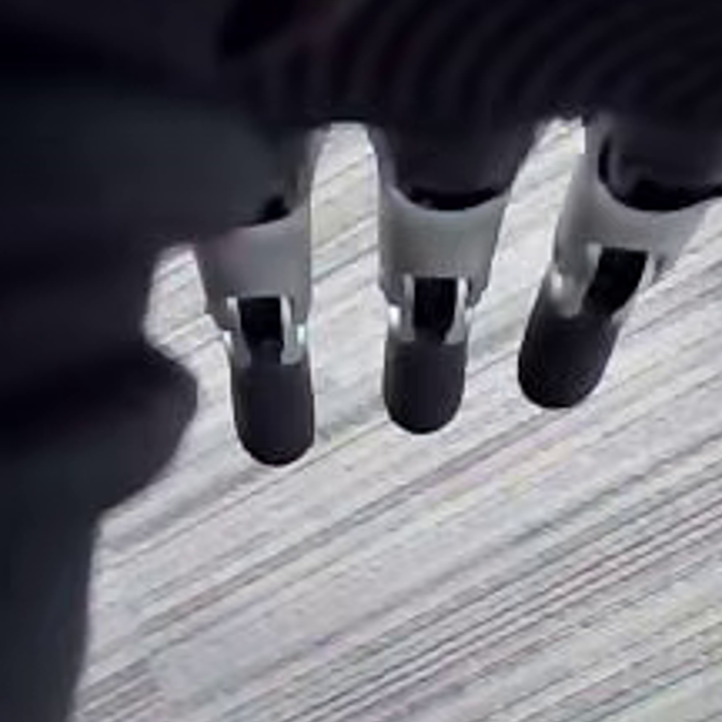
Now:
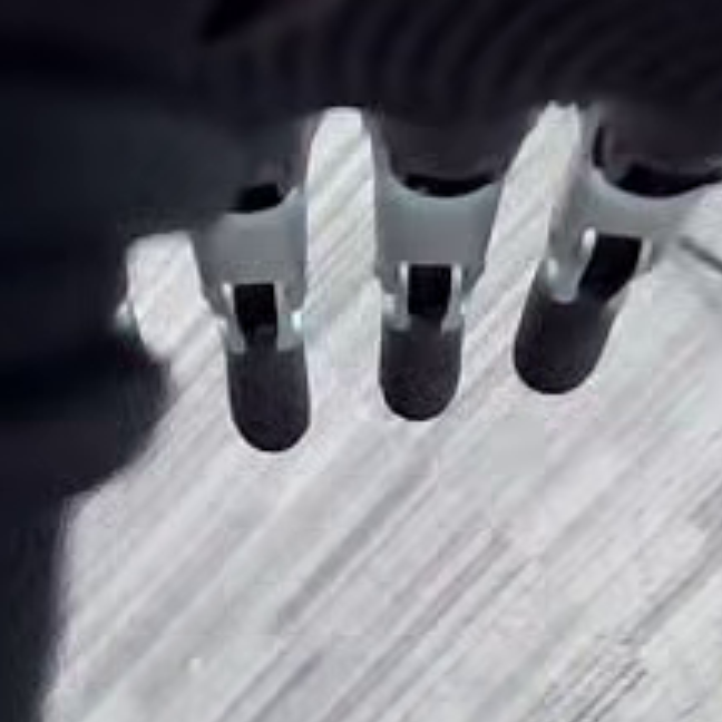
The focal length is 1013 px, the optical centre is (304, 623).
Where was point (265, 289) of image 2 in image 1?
on the gripper
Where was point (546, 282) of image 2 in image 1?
on the gripper
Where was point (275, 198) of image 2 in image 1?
on the gripper
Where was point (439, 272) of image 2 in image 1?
on the gripper
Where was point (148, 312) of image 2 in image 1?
out of view
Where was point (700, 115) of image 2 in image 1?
on the gripper
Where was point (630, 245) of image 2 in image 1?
on the gripper
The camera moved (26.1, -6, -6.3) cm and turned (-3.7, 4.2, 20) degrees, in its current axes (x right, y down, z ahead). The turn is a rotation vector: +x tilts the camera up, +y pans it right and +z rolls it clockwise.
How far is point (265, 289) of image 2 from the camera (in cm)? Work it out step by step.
Match in image 1: it moves with the camera, so can't triangulate
Estimated depth: about 13.6 cm
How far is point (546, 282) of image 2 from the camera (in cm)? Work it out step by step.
Match in image 1: it moves with the camera, so can't triangulate
Estimated depth: about 15.6 cm
